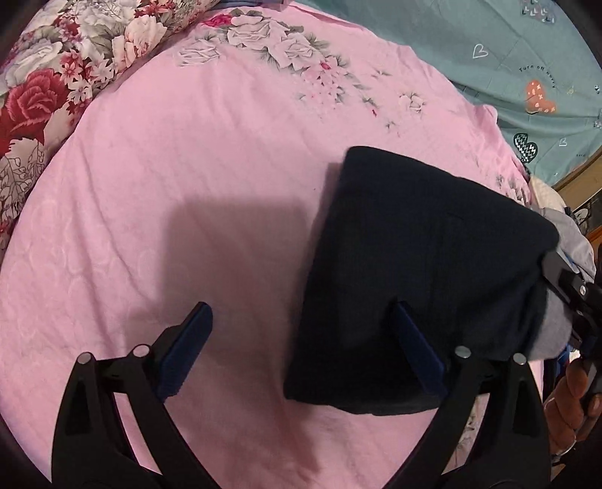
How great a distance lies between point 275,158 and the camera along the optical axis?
17.4 centimetres

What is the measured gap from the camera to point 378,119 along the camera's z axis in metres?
0.243

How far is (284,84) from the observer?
209 millimetres

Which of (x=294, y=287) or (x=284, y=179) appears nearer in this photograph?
(x=294, y=287)

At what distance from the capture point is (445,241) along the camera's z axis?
12.8 centimetres

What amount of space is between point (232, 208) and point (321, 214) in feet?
0.214

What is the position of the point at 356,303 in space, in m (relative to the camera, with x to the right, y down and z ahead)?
(0.030, 0.033, 0.118)

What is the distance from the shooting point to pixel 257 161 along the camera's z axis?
0.168 m

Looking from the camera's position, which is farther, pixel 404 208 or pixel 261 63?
pixel 261 63

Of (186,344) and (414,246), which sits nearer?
(186,344)

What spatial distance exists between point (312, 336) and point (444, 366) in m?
0.071

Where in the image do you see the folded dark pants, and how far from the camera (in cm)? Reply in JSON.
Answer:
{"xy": [421, 271], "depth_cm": 12.2}

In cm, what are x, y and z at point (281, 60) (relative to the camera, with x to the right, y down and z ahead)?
(-2.3, -22.1, 22.2)

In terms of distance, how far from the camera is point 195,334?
94mm

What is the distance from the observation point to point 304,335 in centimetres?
11.9

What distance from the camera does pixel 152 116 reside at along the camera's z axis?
150mm

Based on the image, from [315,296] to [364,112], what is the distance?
22.5 centimetres

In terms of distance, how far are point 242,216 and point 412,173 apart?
122 mm

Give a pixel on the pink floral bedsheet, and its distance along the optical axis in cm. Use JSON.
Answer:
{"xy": [226, 151], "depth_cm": 16.2}
